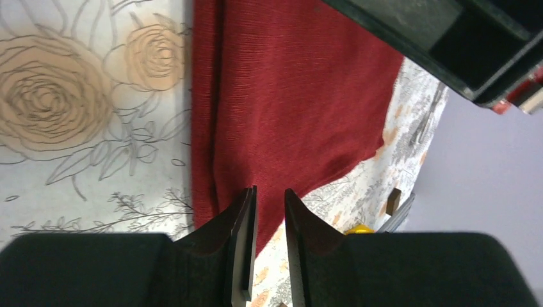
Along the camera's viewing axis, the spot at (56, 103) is 9.2 cm out.
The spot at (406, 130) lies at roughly 45.5 cm from the camera.
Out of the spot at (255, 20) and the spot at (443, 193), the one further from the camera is the spot at (443, 193).
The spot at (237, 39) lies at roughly 12.5 cm from the camera.
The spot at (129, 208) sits 12.7 cm from the camera.
